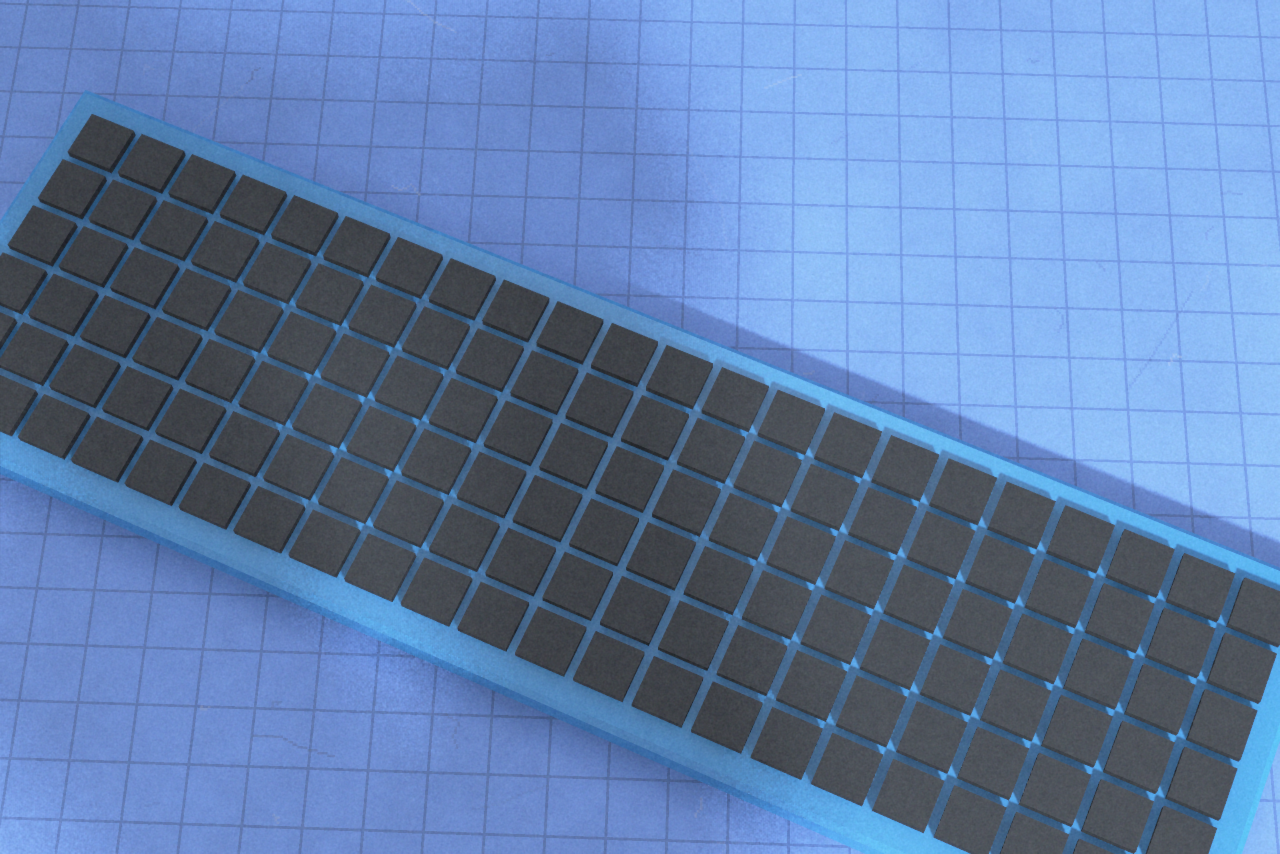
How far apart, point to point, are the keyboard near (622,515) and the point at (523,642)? They're about 5.0 centimetres apart.
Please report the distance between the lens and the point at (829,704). The camera is 61.5 centimetres from the point at (829,704).
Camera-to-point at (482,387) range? About 66.0 centimetres from the camera.
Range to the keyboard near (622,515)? I'd estimate 63.9 centimetres.
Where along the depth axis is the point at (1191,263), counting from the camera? About 69.2 centimetres.
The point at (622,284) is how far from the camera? 69.0 centimetres, roughly.
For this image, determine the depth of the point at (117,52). Depth: 72.7 centimetres.
